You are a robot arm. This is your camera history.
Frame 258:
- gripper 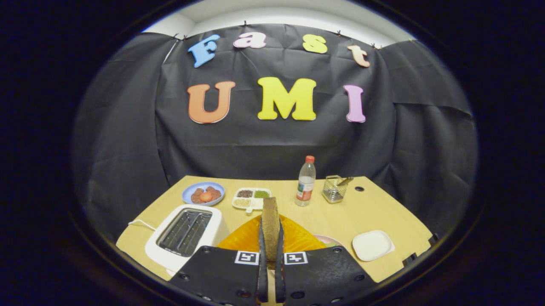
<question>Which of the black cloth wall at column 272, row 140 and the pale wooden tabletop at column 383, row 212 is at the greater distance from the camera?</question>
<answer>black cloth wall</answer>
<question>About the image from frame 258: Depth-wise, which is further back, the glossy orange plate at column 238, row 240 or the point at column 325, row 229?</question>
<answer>point at column 325, row 229</answer>
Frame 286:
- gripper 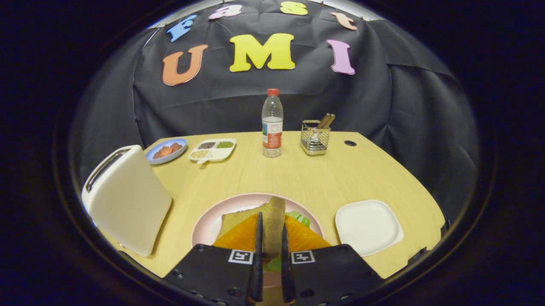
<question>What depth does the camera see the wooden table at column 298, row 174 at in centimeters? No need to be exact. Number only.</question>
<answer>36</answer>
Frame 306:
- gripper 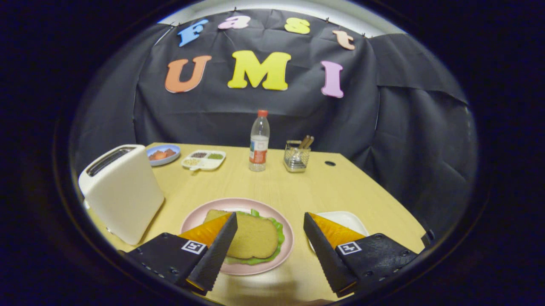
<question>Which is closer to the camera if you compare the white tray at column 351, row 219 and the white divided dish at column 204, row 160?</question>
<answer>white tray</answer>
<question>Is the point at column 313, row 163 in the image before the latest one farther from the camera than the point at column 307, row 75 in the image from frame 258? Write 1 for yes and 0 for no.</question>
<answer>0</answer>
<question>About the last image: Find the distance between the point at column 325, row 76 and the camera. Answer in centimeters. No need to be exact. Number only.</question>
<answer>70</answer>
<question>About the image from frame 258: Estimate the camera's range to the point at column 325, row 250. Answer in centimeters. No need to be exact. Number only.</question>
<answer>6</answer>
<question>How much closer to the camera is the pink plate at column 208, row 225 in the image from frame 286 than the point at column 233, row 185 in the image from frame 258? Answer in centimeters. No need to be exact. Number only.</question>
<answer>49</answer>
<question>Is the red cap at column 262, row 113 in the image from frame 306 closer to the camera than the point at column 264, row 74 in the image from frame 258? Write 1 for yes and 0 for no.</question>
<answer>1</answer>
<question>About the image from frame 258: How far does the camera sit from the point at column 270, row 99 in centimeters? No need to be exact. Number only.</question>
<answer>75</answer>
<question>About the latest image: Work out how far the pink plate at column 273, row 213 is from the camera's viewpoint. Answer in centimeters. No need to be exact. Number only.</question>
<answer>27</answer>
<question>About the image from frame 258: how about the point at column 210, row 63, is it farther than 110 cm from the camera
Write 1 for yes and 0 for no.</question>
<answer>0</answer>
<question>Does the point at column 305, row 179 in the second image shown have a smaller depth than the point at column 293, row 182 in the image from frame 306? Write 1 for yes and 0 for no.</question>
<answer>1</answer>
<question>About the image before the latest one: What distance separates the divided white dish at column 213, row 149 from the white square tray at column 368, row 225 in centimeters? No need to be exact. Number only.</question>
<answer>51</answer>
